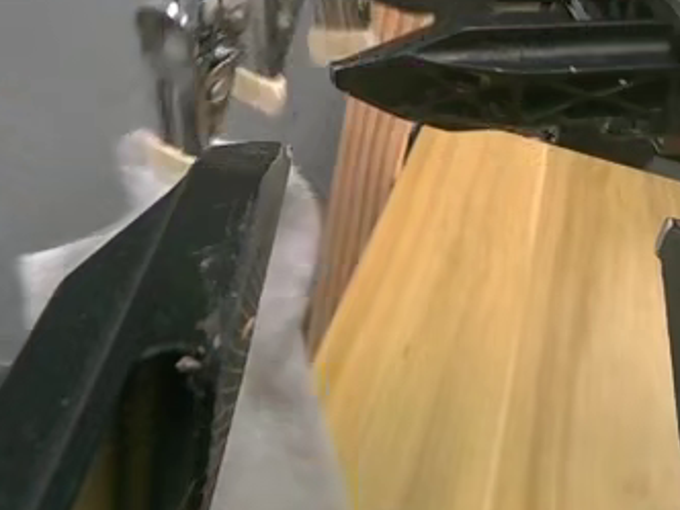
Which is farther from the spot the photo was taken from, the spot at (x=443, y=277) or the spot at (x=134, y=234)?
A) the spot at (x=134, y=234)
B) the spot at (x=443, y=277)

B) the spot at (x=443, y=277)

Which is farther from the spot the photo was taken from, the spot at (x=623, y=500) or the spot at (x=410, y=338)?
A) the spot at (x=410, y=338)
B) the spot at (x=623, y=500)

A) the spot at (x=410, y=338)

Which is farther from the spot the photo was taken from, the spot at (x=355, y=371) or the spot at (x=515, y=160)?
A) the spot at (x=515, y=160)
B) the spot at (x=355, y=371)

A) the spot at (x=515, y=160)

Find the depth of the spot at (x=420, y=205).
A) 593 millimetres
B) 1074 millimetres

A) 593 millimetres

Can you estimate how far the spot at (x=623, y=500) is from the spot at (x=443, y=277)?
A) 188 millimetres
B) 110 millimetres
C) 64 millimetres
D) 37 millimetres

A) 188 millimetres

